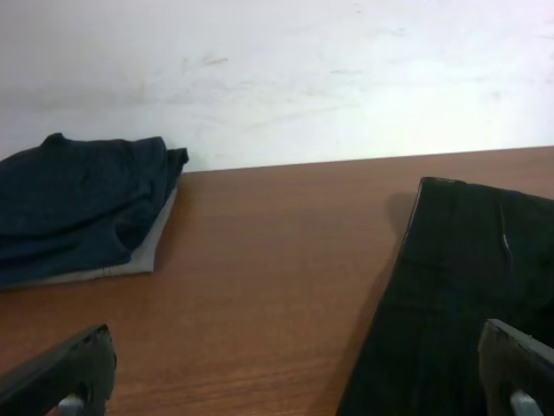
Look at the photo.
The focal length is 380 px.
lens-to-spot at column 57, row 234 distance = 40.6 cm.
lens-to-spot at column 424, row 46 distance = 55.2 cm.
lens-to-spot at column 492, row 267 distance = 35.4 cm.
lens-to-spot at column 17, row 238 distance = 39.3 cm.
lens-to-spot at column 267, row 51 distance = 54.1 cm.
lens-to-spot at column 404, row 192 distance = 52.4 cm.
